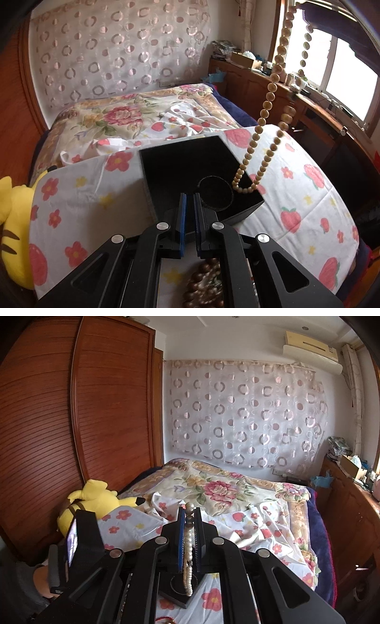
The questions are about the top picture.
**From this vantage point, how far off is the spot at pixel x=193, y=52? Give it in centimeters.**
I'd estimate 159.1 centimeters.

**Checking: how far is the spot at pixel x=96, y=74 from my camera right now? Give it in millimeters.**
I'd estimate 1277 millimeters.

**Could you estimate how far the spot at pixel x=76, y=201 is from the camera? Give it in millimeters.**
183 millimeters from the camera.

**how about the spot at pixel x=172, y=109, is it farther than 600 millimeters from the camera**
yes

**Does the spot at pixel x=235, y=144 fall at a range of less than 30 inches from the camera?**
yes

